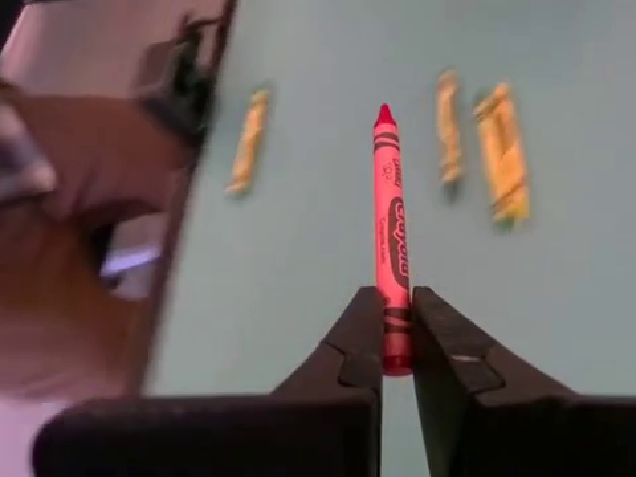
The distance from the camera to the red crayon at pixel [391, 245] is 10.6 centimetres.
The real-world distance between the spot at pixel [203, 94] and the spot at pixel [278, 33] is approximately 8.1 centimetres.
Of the spot at pixel [588, 123] and the spot at pixel [596, 439], the camera is farther from the spot at pixel [588, 123].
